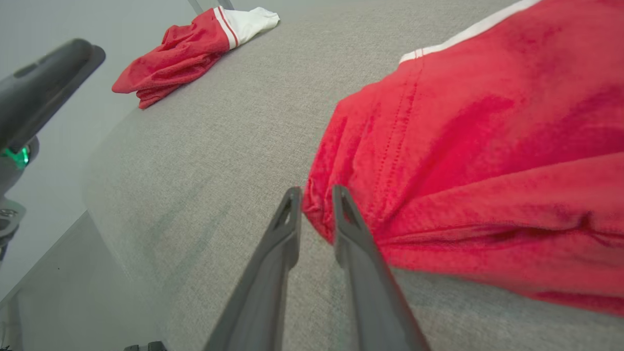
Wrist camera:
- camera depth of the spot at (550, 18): 11.3 centimetres
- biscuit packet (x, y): No biscuit packet visible
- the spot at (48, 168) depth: 73.4 centimetres
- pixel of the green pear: Can't see any green pear
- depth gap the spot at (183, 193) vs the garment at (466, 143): 14.2 centimetres
